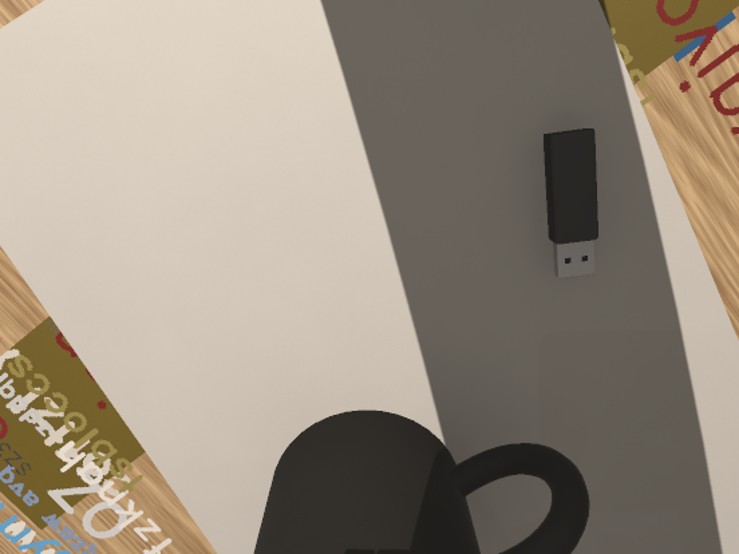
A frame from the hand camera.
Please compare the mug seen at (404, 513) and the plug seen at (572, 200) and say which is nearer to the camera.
The mug.
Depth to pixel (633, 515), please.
23.6 cm.
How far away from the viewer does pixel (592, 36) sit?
19.3 cm.
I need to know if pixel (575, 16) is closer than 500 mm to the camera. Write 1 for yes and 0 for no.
1
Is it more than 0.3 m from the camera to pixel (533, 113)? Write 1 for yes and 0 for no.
0
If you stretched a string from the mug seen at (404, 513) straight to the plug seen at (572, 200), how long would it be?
10.6 cm.
